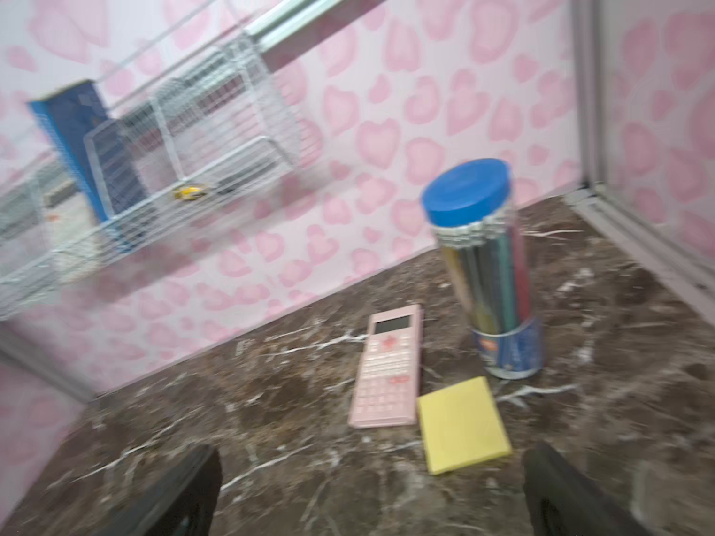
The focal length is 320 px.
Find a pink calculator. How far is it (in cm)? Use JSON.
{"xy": [387, 388], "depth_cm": 37.8}
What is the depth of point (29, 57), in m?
0.433
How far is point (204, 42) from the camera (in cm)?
43.0
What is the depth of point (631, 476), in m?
0.241
